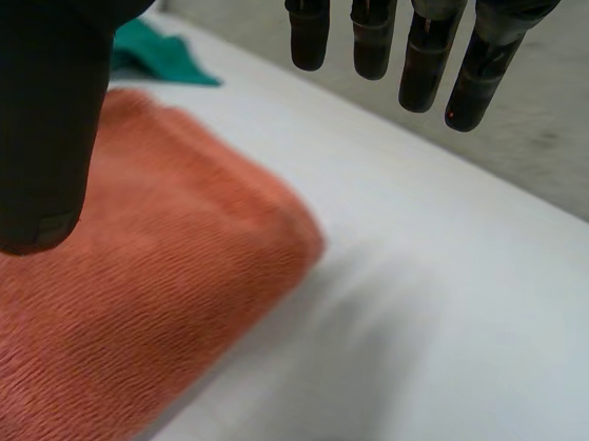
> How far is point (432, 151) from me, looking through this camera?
I'd say 23.7 inches.
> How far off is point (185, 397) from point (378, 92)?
approx 23.1 inches
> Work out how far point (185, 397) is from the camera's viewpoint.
I'd estimate 7.1 inches.
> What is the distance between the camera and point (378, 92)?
It's 26.1 inches away.
